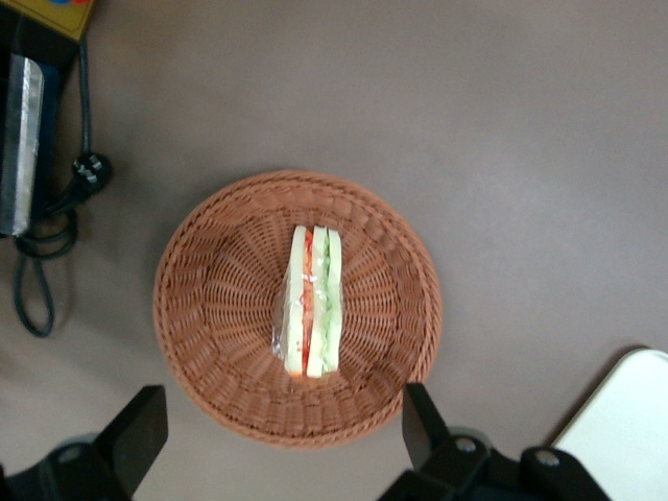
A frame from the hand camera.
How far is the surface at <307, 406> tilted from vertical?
Approx. 37°.
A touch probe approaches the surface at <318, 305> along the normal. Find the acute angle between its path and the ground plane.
Approx. 45°.
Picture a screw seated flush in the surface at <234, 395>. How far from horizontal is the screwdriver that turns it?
Approx. 36°.
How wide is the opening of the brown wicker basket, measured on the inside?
Approx. 27.4 cm.
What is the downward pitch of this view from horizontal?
Approx. 80°.
